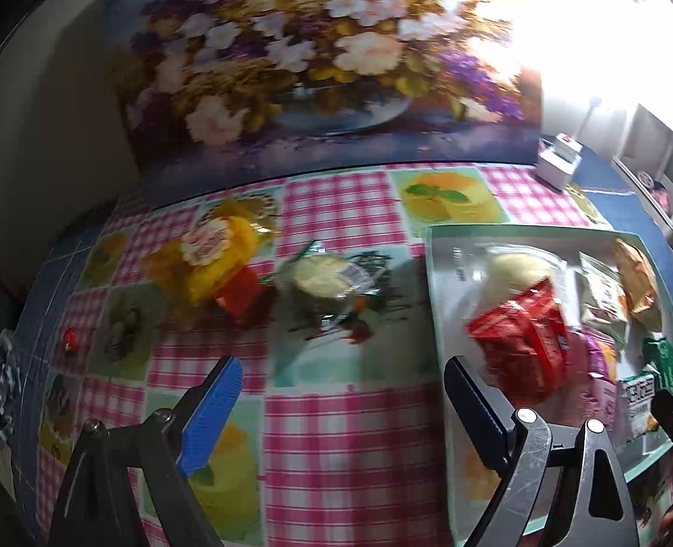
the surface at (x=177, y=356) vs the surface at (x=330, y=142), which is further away surface at (x=330, y=142)
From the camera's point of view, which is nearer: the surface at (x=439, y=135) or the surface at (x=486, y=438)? surface at (x=486, y=438)
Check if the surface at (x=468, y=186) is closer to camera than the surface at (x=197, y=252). No.
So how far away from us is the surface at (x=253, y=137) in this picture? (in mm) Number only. 310
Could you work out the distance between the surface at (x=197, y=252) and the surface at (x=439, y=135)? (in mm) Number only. 306
